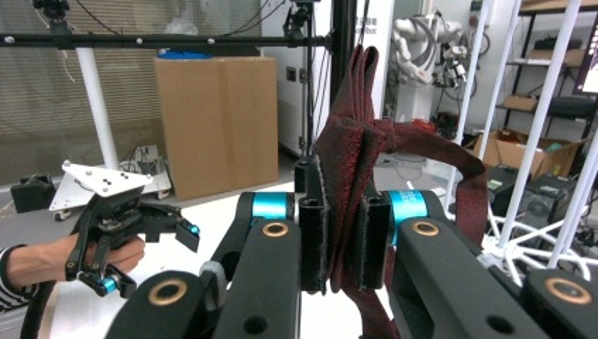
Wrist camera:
Operator: Is the spot at (418, 108) in excess of 7 m from the lens? Yes or no?
Robot: No.
Operator: What's the depth to the spot at (547, 51)?
Robot: By my estimate, the spot at (547, 51) is 2.60 m from the camera.
Operator: what is distance of the spot at (145, 93) to the camera
Robot: The distance from the camera to the spot at (145, 93) comes out to 2.70 m.
Operator: Say the depth of the spot at (416, 113).
Robot: From the lens, the spot at (416, 113) is about 3.07 m away.
Operator: Estimate the distance between the camera and the spot at (336, 68).
Robot: Along the camera's viewing axis, the spot at (336, 68) is 1.37 m out.
